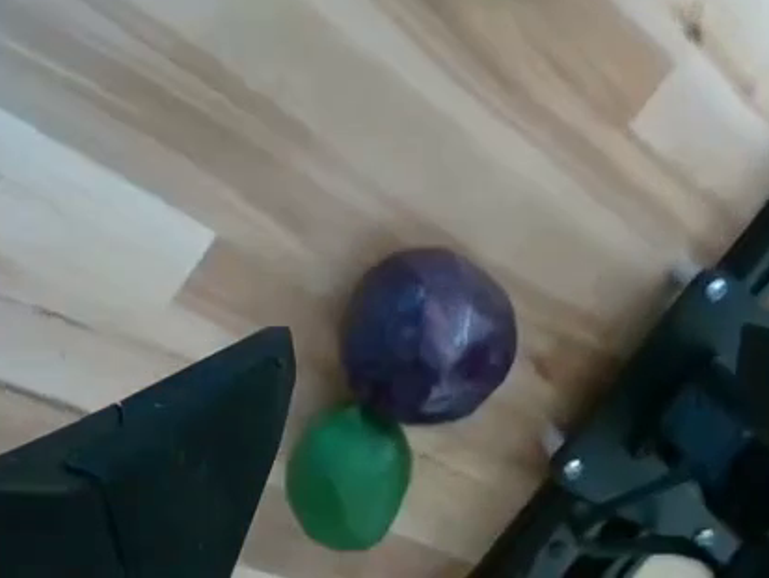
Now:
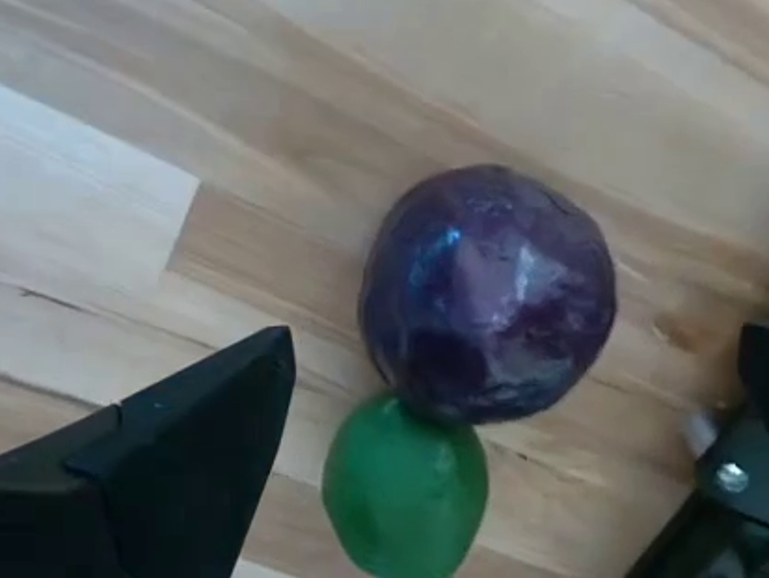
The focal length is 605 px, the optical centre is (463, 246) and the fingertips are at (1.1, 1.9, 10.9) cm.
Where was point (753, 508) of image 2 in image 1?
[583, 490]
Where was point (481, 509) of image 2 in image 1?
[404, 491]
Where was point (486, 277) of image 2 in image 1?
[445, 324]
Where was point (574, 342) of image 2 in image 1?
[489, 371]
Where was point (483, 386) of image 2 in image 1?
[429, 399]
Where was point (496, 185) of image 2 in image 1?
[448, 262]
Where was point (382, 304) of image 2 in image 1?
[360, 339]
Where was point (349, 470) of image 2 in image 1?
[316, 463]
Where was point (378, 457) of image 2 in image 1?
[343, 451]
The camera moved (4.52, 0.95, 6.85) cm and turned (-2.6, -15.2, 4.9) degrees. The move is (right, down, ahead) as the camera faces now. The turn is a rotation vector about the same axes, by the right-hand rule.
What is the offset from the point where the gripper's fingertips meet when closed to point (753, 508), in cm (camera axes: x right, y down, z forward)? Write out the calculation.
Same point in image 1: (583, 490)
Lens distortion: small
Corrected for the turn = (583, 490) rotated by (2.6, 15.2, -4.9) degrees = (781, 462)
Parallax in y = 462 − 508 = -46 px
Pixels from centre = 462 − 246 = 216 px
Depth = (focal length × move down − pixels from centre × move ahead) / parallax = (605 × 0.95 − 216 × 6.85) / (-46) = (574.75 − 1479.6) / (-46) = -904.85 / (-46) = 19.7 cm
Right of the camera = (x − centre x) × depth / focal length = (753 − 463) × 19.7 / 605 = 9.4 cm
Down from the camera = (y − centre y) × depth / focal length = (508 − 246) × 19.7 / 605 = 8.5 cm
Offset = (right, down, depth) − fingertips = (9.4, 8.5, 19.7) − (1.1, 1.9, 10.9) = (8.3, 6.6, 8.8) cm
Is that point where the fingertips would close? no
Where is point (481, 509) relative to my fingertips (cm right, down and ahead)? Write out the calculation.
Same point in image 1: (404, 491)
Lens distortion: small
Corrected for the turn = (404, 491) rotated by (2.6, 15.2, -4.9) degrees = (585, 460)
Parallax in x = 585 − 481 = 104 px
Pixels from centre = 585 − 463 = 122 px
Depth = (focal length × move right − pixels from centre × move ahead) / parallax = (605 × 4.52 − 122 × 6.85) / 104 = (2734.6 − 835.7) / 104 = 1898.9 / 104 = 18.3 cm
Right of the camera = (x − centre x) × depth / focal length = (481 − 463) × 18.3 / 605 = 0.5 cm
Down from the camera = (y − centre y) × depth / focal length = (509 − 246) × 18.3 / 605 = 8.0 cm
Offset = (right, down, depth) − fingertips = (0.5, 8.0, 18.3) − (1.1, 1.9, 10.9) = (-0.6, 6.1, 7.4) cm
Is that point where the fingertips would close? no
